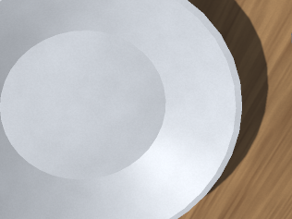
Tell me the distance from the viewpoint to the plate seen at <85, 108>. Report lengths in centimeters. 30.1 cm.
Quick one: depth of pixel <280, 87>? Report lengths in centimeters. 31.6 cm.
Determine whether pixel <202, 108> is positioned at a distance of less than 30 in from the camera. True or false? True.
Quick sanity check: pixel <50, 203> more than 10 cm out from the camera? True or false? True.
